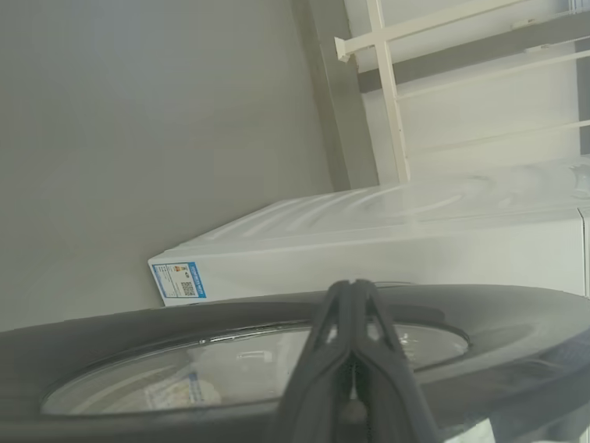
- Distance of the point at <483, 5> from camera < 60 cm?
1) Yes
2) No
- 2)
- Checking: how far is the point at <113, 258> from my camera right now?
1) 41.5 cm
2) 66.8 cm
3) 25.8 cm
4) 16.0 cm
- 2)
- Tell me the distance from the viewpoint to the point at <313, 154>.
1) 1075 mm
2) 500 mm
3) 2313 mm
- 1)
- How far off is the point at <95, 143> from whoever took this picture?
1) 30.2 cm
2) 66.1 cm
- 2)
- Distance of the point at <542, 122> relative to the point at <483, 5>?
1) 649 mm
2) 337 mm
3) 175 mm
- 2)
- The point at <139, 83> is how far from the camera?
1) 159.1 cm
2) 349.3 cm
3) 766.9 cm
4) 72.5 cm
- 4)
